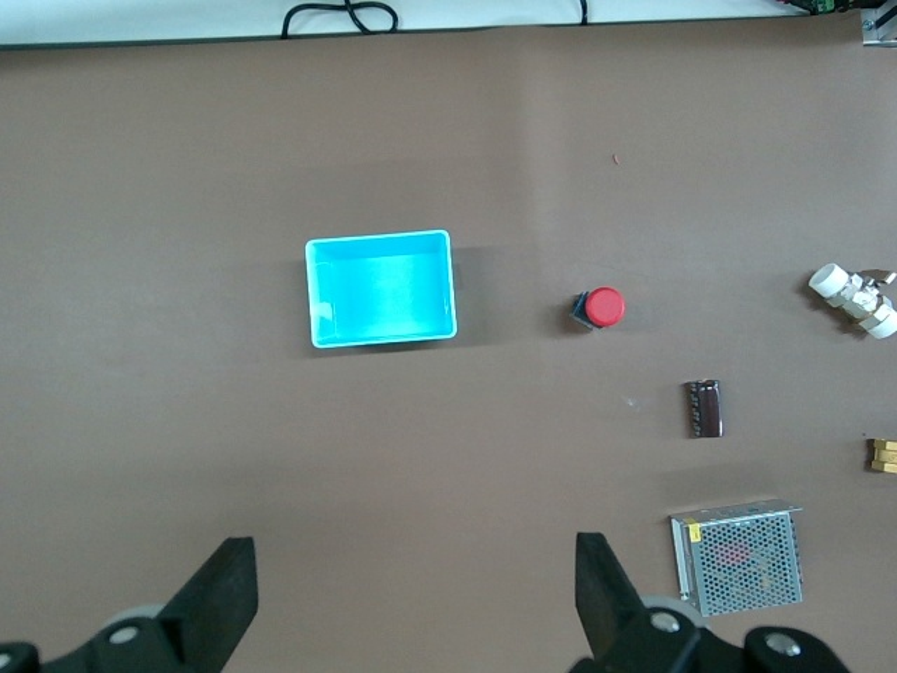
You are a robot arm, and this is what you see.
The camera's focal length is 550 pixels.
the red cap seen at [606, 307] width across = 39 mm
